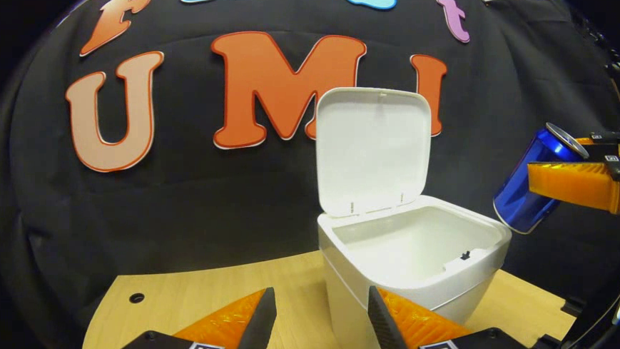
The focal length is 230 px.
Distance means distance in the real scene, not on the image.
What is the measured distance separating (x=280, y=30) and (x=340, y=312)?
2.203ft

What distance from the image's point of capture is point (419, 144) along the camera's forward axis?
33.9 centimetres

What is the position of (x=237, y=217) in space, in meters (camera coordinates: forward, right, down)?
(0.580, -0.196, 0.127)

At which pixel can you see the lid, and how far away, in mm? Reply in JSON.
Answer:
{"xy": [372, 150], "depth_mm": 322}

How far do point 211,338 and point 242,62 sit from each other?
559 mm

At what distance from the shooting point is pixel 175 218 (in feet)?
1.705

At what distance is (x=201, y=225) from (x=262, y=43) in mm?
547

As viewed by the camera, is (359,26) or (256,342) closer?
(256,342)

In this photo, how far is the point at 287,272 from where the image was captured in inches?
25.14

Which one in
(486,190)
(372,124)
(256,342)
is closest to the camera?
(256,342)

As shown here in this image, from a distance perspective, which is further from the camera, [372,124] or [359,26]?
[359,26]

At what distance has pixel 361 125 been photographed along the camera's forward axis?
308 mm

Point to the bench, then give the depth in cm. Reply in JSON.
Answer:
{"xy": [192, 303], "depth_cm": 46.8}

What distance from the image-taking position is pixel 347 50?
0.516 m

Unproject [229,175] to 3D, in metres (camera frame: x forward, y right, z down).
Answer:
(0.541, -0.199, 0.000)

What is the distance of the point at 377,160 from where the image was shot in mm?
328

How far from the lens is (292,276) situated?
615 millimetres

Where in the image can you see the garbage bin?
(395, 289)

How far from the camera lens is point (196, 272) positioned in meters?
0.612

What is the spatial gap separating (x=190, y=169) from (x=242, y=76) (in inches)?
10.86
